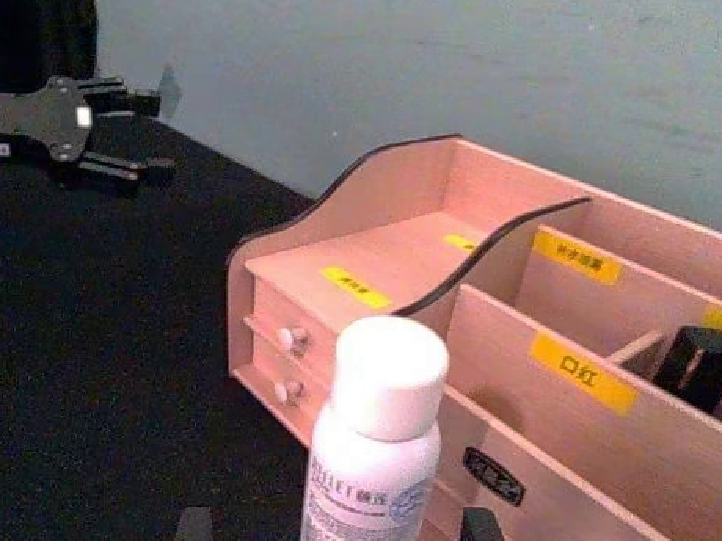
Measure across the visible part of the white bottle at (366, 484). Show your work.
True span ≈ 4.1 cm
Edges: (306, 475), (427, 495)
Span in the image = sqrt((427 - 306)^2 + (495 - 475)^2) = 123 px
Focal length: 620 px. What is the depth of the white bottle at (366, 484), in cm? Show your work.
Depth = focal length * true span / span in the image = 620 * 4.1 / 123 = 20.7 cm
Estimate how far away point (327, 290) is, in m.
0.34
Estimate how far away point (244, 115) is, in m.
0.74
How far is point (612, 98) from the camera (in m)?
0.41
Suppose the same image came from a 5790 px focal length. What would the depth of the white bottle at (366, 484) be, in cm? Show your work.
Depth = focal length * true span / span in the image = 5790 * 4.1 / 123 = 193.0 cm
